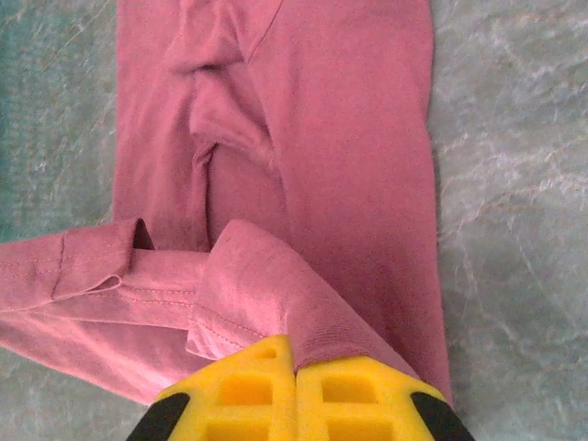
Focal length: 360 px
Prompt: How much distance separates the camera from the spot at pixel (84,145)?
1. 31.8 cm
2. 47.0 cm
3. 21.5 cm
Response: 1

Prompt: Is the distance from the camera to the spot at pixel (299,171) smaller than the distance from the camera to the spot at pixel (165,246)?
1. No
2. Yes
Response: 2

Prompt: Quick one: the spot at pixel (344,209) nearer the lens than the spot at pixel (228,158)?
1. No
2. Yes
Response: 2

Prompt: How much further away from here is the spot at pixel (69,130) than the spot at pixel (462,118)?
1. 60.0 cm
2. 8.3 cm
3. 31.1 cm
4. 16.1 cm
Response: 4

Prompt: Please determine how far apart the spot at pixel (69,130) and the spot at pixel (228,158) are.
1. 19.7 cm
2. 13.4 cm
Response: 1

